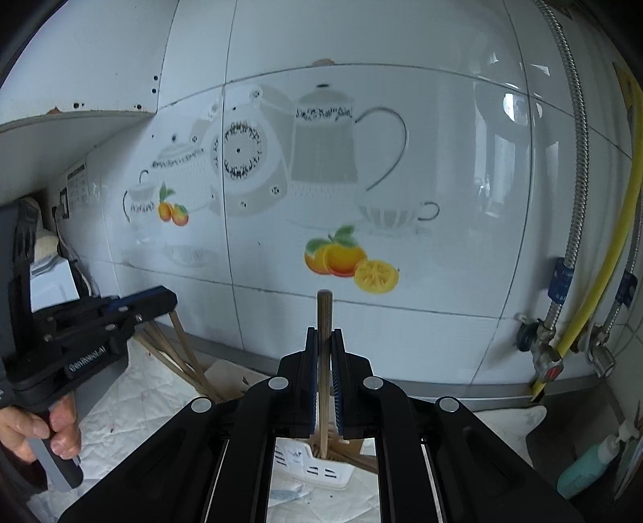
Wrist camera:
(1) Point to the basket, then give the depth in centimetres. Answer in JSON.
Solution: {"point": [318, 467], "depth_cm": 21.1}
